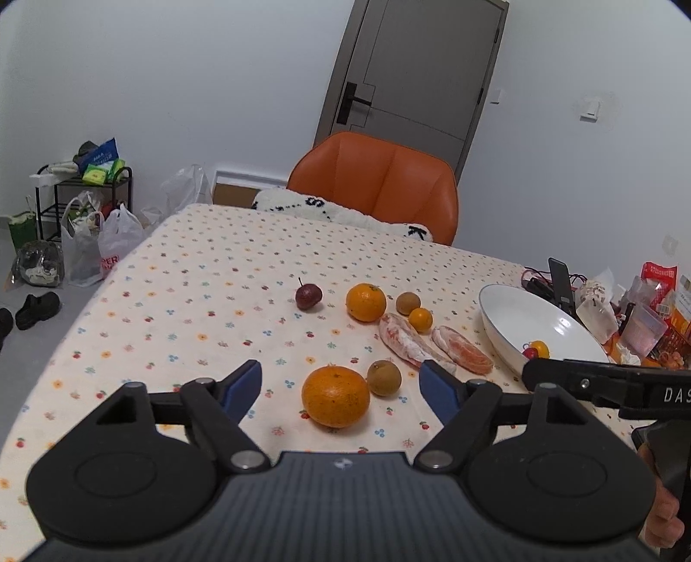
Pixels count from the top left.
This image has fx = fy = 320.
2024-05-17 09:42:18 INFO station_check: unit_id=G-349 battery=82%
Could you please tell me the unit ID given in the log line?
It is G-349.

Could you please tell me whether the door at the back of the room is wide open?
No, the door at the back of the room is closed.

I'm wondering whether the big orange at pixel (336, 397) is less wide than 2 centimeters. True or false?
False

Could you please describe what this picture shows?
The picture shows a table with a patterned cover holding round orange and brown fruits, a dark red fruit, two reddish-white items and a white bowl, with black gripper parts in the foreground and an orange chair and a grey door behind.

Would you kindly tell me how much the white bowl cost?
I'm sorry, but the photo can't show how much the white bowl cost.

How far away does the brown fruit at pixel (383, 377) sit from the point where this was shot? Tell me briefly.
23.2 centimeters or so.

